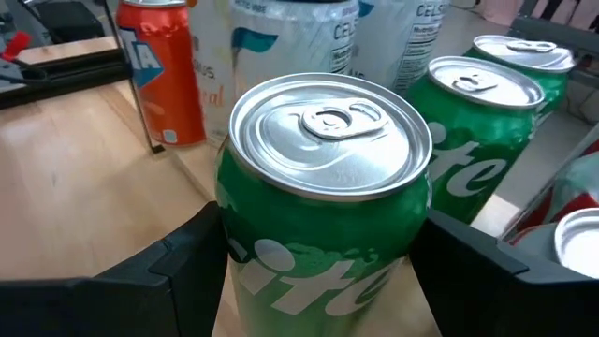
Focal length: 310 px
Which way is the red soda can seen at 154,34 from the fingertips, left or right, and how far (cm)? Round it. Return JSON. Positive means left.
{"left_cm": 11}

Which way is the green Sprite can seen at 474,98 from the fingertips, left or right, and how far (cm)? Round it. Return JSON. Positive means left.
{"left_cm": -7}

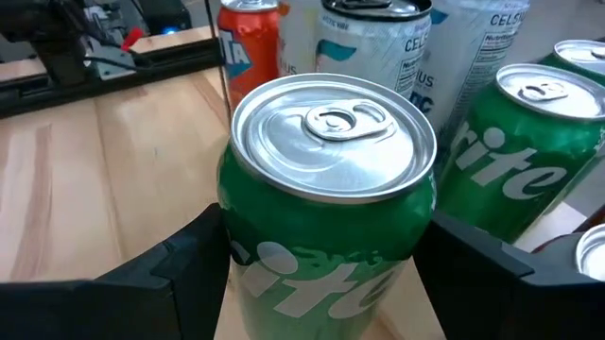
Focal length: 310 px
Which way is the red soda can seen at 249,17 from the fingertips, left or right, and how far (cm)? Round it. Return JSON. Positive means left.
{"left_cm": 5}

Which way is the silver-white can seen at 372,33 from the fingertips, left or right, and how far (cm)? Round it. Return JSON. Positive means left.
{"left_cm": -2}

